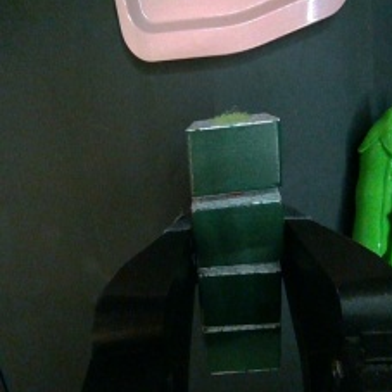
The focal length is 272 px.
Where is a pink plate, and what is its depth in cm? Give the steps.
Pixel: (225, 7)
Opposite edges: (118, 13), (334, 13)
Size in the image = 334 - 118 = 216 px
Actual size ≈ 13.9 cm
Distance from the camera = focal length × actual size / size in the image = 272 × 13.9 / 216 = 17.5 cm
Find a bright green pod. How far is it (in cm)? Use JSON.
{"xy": [385, 180], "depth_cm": 17.7}
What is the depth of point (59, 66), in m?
0.189
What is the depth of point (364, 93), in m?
0.191
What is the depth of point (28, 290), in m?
0.215
